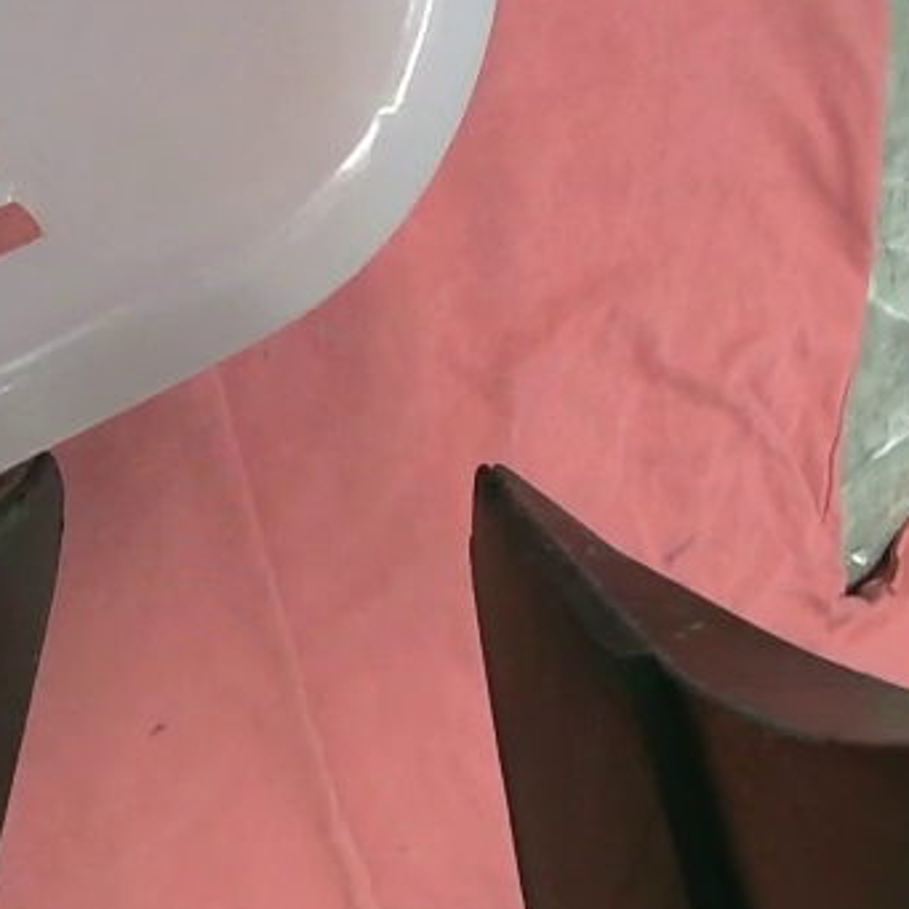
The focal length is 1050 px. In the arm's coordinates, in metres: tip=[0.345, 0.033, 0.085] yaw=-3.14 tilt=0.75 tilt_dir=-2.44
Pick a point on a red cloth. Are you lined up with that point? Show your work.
Red cloth: pixel (611, 310)
Where the gripper would land, going straight down: (50, 314)
Error right in the picture ≈ 0.169 m
Error up in the picture ≈ -0.035 m
Picture right, in the arm's axes = (cos(yaw), sin(yaw)) = (cos(-3.14), sin(-3.14)) = (-1.000, -0.002)
Picture up, in the arm's axes = (-sin(yaw), cos(yaw)) = (0.002, -1.000)
Move = error right × picture right + error up × picture up = 0.169 × (-1.000, -0.002) + (-0.035) × (0.002, -1.000) = (-0.169, 0.035) m
Target = tip + move = (0.345, 0.033) + (-0.169, 0.035) = (0.176, 0.068) m
Distance to move = √((-0.169)² + 0.035²) = 0.173 m
Lined up (within 0.02 m)? 0.173 ≥ 0.02, so no
